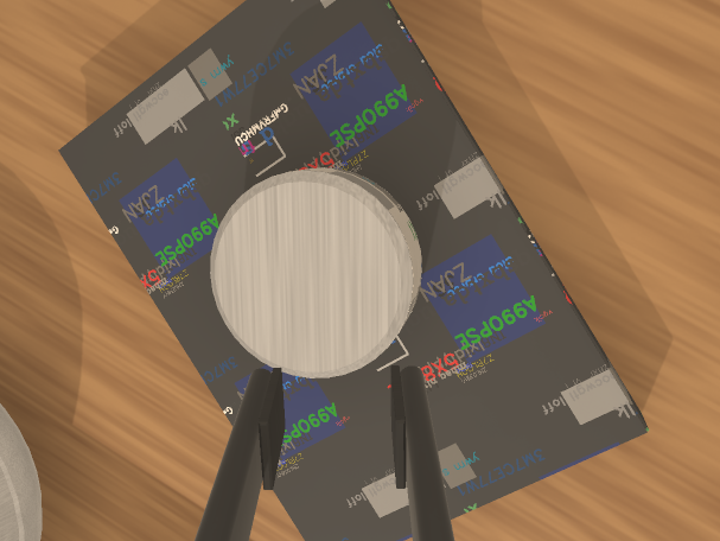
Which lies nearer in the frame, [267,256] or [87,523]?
[267,256]

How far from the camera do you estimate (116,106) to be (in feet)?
1.025

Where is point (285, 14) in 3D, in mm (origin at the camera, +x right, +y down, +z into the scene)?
(-32, -108, 288)

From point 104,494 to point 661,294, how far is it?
306 mm

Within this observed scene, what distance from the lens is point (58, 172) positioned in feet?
1.142

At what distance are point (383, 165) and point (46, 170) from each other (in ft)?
0.596

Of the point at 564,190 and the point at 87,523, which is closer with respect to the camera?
the point at 564,190

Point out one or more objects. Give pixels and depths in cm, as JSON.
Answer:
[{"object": "book", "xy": [480, 262], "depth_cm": 28.9}, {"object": "can", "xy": [316, 271], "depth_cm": 26.9}]

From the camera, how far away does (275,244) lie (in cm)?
27.0

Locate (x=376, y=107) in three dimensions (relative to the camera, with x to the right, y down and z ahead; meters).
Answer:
(0.007, -0.068, 0.287)

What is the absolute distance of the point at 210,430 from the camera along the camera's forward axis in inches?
14.03

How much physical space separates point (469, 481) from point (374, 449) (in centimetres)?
4.5

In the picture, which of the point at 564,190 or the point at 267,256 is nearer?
the point at 267,256

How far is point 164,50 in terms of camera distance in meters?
0.323

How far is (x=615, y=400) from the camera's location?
28.7cm

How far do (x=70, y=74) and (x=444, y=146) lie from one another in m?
0.192

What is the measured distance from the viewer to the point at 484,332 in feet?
0.965

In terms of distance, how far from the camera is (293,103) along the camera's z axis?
29.4cm
